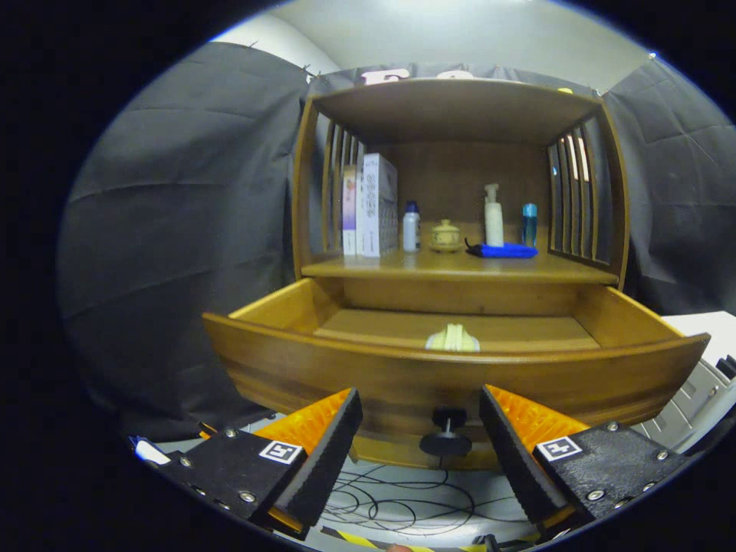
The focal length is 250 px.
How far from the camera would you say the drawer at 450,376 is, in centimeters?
13.6 centimeters.
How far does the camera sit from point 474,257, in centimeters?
46.9 centimeters.
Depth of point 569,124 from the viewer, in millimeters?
310 millimeters.
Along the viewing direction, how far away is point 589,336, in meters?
0.280 meters.
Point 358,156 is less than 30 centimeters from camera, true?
No.
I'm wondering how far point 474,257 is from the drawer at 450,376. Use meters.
0.389 meters.
